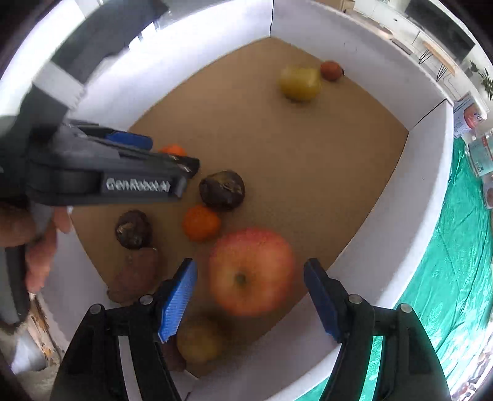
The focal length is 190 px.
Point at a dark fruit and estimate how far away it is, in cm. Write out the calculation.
Pixel: (222, 190)
Endpoints: (201, 198), (244, 185)
Size in the image = sqrt((244 - 201)**2 + (198 - 185)**2) = 45 px
Actual size ~ 3.9 cm
Distance = focal length * actual size / size in the image = 190 * 3.9 / 45 = 16.5 cm
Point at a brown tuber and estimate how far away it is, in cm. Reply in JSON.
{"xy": [136, 274], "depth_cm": 14.3}
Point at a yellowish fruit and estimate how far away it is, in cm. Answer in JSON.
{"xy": [197, 344], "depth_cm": 13.1}
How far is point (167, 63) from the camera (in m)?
0.161
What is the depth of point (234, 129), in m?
0.187
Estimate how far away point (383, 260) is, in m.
0.104
